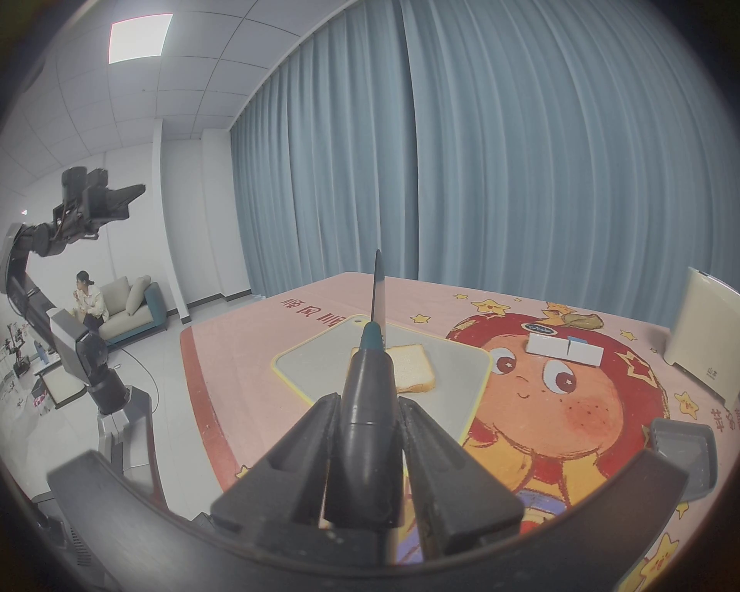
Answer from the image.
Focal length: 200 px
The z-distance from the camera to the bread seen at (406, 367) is 9 inches.
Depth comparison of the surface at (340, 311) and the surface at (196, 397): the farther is the surface at (340, 311).
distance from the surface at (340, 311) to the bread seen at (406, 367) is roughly 9 inches
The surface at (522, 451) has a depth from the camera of 5 inches.
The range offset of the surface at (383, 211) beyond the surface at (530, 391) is 37 inches.
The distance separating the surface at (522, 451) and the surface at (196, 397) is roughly 14 inches.
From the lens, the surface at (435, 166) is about 34 inches away.
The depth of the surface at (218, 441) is 6 inches.
